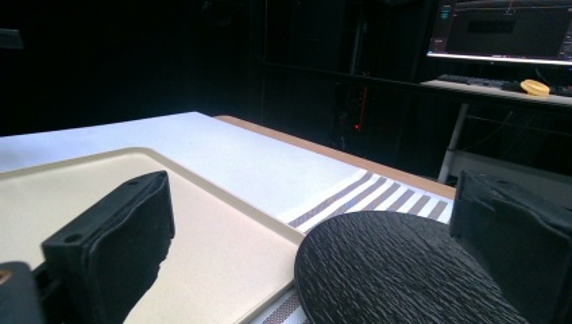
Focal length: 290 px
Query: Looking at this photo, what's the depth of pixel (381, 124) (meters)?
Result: Pixel (381, 124) sits about 1.942 meters away.
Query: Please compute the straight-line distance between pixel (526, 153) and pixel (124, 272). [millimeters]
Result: The distance is about 2032 millimeters.
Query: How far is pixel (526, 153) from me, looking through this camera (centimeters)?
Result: 158.0 centimeters, roughly.
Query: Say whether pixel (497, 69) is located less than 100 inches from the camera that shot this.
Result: Yes
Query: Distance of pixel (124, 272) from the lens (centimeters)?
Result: Depth: 6.5 centimeters.
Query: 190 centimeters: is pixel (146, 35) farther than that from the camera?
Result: No
